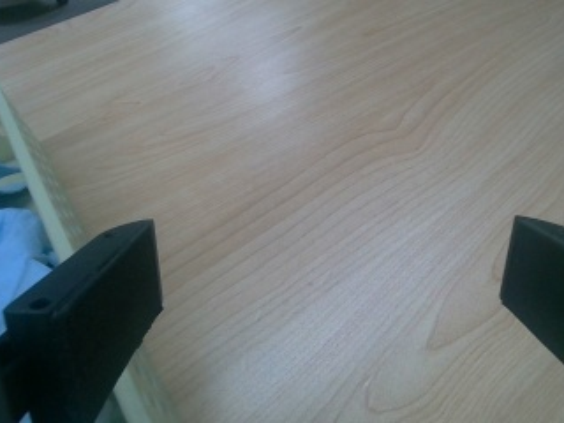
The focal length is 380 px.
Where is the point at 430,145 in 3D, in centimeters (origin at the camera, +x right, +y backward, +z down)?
(10.6, -26.7, -4.7)

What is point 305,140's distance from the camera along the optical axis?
0.28m

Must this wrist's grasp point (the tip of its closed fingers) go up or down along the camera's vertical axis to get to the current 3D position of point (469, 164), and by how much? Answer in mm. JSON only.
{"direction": "up", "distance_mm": 38}

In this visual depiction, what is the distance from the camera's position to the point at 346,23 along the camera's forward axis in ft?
1.21

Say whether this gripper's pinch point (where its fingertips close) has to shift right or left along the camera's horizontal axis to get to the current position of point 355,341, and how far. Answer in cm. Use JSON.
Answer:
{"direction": "right", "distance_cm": 2.4}

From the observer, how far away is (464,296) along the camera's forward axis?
202mm

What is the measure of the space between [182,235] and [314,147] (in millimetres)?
111

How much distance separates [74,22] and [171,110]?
0.20 m

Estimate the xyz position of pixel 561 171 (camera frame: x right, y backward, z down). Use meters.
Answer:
(0.183, -0.245, -0.026)

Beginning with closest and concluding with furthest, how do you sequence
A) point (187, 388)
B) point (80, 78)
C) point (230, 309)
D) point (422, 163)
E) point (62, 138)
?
1. point (187, 388)
2. point (230, 309)
3. point (422, 163)
4. point (62, 138)
5. point (80, 78)

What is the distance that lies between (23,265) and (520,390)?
23.2cm

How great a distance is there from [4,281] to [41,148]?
0.16 meters

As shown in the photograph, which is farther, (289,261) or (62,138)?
(62,138)

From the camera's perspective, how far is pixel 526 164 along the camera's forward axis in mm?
251

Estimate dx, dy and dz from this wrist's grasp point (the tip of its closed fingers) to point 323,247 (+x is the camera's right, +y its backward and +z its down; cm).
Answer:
(1.2, -11.5, 1.5)

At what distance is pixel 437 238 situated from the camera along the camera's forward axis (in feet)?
0.74

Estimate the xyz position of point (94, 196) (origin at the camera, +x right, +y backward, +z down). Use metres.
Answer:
(-0.129, -0.264, -0.010)

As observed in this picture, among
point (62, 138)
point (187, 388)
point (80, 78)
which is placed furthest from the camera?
point (80, 78)

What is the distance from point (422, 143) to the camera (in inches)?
10.58

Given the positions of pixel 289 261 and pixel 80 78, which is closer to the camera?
pixel 289 261

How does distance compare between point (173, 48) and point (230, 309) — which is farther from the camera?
point (173, 48)

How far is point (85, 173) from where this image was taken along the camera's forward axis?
277mm

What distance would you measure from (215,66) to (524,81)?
258 mm

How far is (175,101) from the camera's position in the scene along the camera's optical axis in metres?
0.32

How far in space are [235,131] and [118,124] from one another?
0.316ft

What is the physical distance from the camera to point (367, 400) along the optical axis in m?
0.18

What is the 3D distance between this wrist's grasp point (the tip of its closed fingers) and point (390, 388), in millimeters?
110
